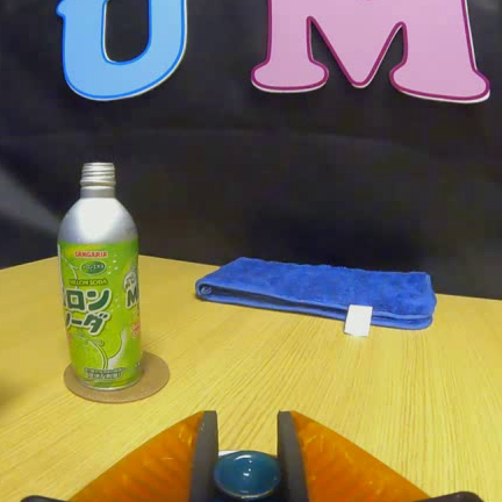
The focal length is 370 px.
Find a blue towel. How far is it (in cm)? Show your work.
Location: (313, 289)
Opposite edges: (196, 282), (435, 302)
Size in the image = sqrt((435 - 196)^2 + (302 - 282)^2) = 240 px
True size: about 30.8 cm
Distance from the camera = focal length * true size / size in the image = 370 * 30.8 / 240 = 47.5 cm
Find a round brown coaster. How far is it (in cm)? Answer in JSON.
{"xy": [152, 367], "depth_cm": 28.8}
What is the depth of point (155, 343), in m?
0.338
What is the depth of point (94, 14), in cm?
50.2
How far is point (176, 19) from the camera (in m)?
0.474
